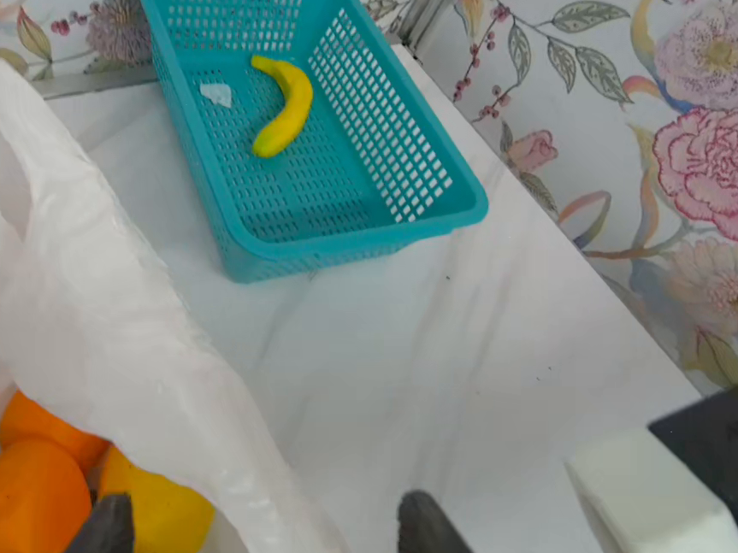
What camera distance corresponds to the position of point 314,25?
67.3cm

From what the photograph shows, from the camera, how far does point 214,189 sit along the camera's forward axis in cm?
41.8

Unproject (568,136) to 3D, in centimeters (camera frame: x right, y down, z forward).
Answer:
(25.4, -17.7, 80.0)

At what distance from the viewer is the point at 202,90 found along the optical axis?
0.598 m

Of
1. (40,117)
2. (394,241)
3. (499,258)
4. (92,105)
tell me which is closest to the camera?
(40,117)

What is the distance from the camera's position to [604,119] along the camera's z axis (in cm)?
76.4

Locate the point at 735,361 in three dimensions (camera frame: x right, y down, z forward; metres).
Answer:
(0.407, 0.082, 0.760)

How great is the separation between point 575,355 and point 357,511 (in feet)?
1.011

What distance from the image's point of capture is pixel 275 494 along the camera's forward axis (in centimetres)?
20.0

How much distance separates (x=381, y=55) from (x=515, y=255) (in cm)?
26.3

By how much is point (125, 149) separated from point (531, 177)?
0.566m

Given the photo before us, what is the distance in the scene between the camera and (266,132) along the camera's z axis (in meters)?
0.581

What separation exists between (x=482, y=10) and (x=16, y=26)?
2.012 feet

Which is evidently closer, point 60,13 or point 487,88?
point 60,13

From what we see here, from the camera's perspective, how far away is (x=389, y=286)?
594 millimetres

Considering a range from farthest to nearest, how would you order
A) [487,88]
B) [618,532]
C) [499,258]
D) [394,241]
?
1. [487,88]
2. [499,258]
3. [394,241]
4. [618,532]

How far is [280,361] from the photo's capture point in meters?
0.495

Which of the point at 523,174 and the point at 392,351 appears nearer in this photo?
the point at 392,351

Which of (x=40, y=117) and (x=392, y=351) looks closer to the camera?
(x=40, y=117)

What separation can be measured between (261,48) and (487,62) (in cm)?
34.8

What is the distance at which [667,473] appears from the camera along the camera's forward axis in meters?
0.138

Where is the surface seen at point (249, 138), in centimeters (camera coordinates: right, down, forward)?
(-13.2, -14.1, 60.1)

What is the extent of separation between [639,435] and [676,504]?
21 millimetres
